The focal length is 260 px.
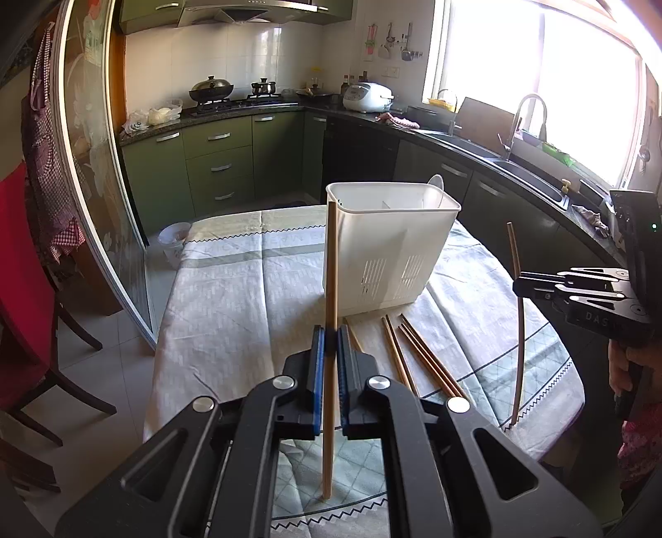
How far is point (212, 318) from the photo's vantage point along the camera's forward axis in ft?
1.00

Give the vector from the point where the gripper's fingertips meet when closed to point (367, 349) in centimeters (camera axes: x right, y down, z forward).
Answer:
(4.7, 5.8, 16.2)

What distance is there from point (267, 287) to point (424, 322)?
222 mm

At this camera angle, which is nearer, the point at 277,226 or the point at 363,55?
the point at 277,226

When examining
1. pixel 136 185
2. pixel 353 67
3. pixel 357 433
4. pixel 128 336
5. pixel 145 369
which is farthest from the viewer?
pixel 353 67

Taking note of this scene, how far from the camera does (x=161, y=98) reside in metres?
1.25

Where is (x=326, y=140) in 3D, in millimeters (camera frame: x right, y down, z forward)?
(-17, -838, 1488)

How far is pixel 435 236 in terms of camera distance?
0.862 feet

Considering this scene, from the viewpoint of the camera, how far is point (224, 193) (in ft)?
5.34

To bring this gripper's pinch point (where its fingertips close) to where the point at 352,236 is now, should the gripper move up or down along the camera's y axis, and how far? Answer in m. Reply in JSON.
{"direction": "up", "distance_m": 0.067}

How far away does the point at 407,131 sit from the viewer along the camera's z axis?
3.328 feet

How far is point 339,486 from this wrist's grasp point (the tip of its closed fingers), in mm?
169

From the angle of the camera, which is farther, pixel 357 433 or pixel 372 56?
pixel 372 56

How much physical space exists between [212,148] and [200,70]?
0.79 meters

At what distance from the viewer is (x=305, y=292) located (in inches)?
13.86

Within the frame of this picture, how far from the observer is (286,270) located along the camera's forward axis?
1.250ft

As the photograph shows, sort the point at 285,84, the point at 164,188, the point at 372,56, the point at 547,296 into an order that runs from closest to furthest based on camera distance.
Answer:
the point at 547,296 < the point at 164,188 < the point at 372,56 < the point at 285,84

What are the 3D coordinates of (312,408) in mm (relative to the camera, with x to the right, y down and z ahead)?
(-5, 43, 72)

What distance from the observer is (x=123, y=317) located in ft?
3.38

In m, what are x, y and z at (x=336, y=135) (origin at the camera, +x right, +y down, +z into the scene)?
(0.049, -0.820, 1.386)

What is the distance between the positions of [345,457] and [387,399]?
0.19m

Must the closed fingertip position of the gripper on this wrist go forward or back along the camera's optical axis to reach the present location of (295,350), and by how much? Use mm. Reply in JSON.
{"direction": "forward", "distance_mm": 153}

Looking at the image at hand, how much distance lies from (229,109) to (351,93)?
2.663ft

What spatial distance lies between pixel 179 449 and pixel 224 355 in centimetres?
23.8

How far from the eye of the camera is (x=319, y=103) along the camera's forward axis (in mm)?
1600

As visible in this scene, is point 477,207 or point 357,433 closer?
point 357,433

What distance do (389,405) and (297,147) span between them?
6.324ft
